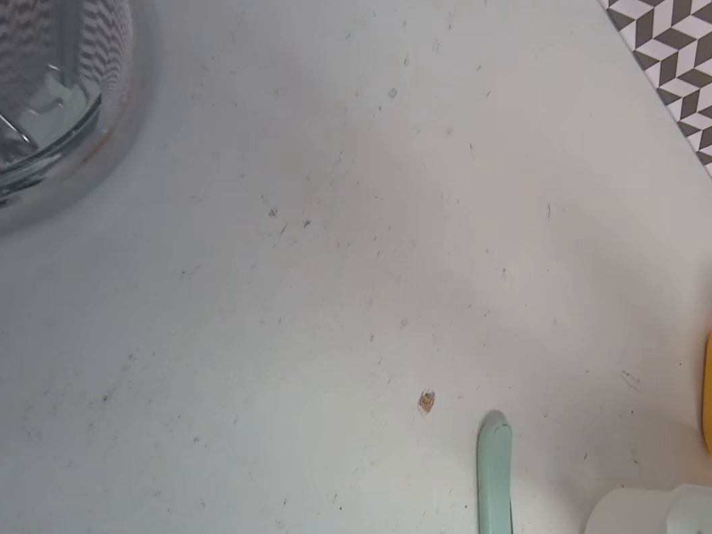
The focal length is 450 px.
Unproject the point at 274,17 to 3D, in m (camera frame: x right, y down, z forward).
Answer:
(-0.036, -0.119, 0.264)

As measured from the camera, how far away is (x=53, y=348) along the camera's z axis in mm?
199

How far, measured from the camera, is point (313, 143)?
0.260 metres

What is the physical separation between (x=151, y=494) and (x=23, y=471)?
39mm

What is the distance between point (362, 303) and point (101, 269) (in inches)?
4.32

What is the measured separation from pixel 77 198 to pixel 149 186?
0.024 m

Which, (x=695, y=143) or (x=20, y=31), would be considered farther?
(x=695, y=143)

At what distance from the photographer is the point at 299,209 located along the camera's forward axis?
0.819 feet

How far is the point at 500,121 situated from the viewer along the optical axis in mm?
330

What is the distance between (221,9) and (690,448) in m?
0.500

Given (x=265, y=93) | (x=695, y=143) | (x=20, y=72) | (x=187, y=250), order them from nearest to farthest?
(x=20, y=72), (x=187, y=250), (x=265, y=93), (x=695, y=143)

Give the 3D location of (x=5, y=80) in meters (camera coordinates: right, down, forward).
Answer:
(-0.109, -0.056, 0.195)

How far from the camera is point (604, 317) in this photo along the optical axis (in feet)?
1.143

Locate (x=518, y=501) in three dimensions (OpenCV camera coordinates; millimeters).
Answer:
(107, 147, 278)

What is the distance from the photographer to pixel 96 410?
201mm

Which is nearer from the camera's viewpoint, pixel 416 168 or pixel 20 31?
pixel 20 31

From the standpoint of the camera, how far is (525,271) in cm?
31.6

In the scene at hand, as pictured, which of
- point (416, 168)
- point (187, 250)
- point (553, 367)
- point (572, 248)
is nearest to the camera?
point (187, 250)

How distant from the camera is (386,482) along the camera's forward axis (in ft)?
0.797

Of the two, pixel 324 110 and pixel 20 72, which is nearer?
pixel 20 72

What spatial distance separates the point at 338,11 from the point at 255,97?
0.079 meters

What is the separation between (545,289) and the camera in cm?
32.2

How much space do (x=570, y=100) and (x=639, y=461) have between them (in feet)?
0.998
